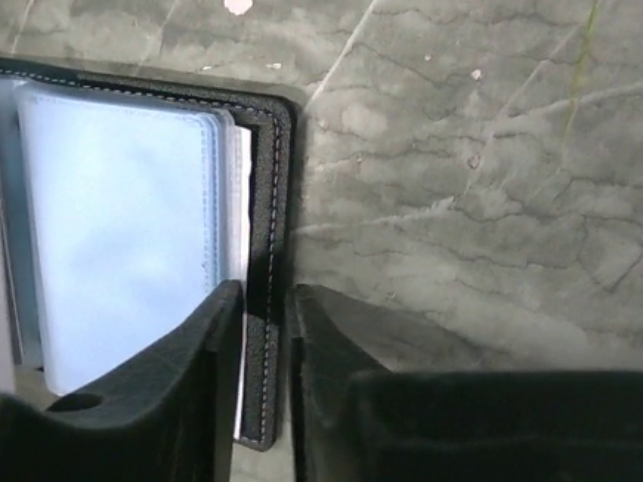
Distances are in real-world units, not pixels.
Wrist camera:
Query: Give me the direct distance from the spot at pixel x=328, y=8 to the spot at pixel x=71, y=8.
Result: I get 69 mm.
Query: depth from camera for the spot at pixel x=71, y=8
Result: It's roughly 142 mm from the lens.
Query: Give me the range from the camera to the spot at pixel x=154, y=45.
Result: Roughly 139 mm from the viewpoint.
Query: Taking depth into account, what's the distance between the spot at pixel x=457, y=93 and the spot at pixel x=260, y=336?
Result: My estimate is 79 mm.
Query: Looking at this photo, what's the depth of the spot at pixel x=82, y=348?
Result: The depth is 171 mm.
